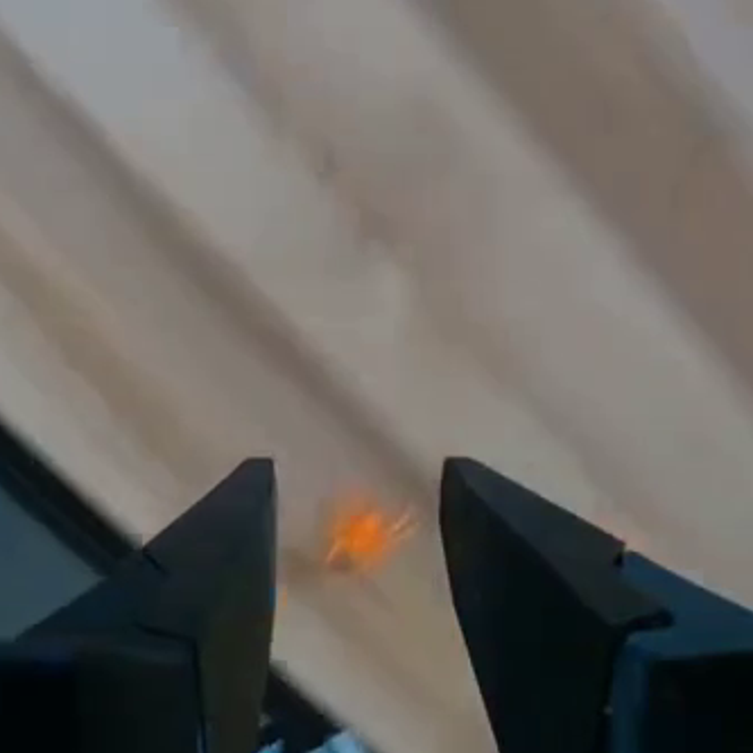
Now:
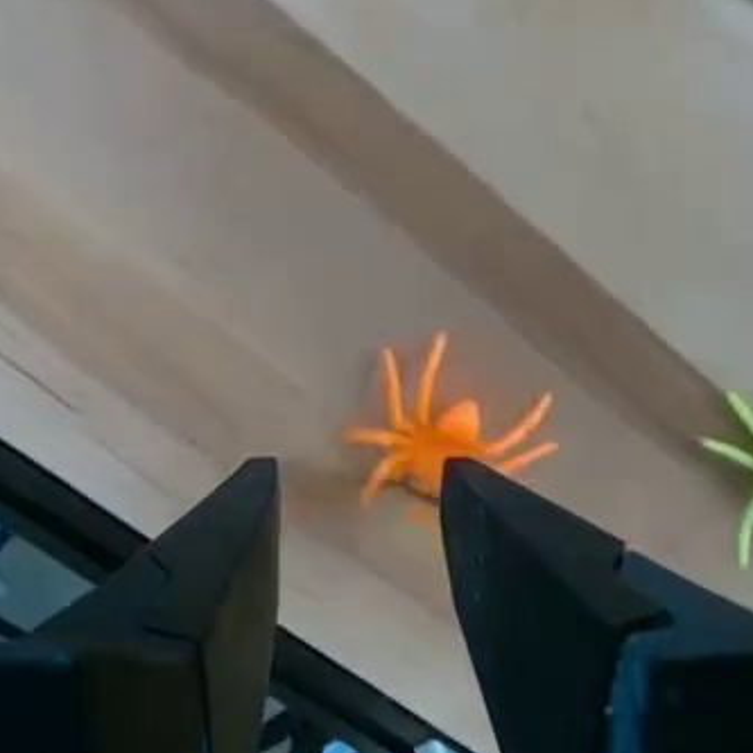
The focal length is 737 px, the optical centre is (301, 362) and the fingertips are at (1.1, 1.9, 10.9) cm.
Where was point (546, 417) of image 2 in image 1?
[409, 518]
